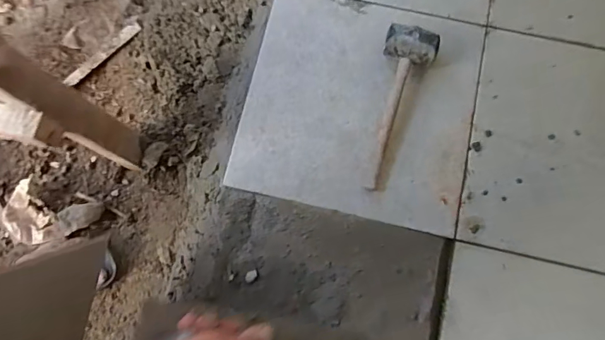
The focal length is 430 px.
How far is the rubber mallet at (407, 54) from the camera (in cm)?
73.0
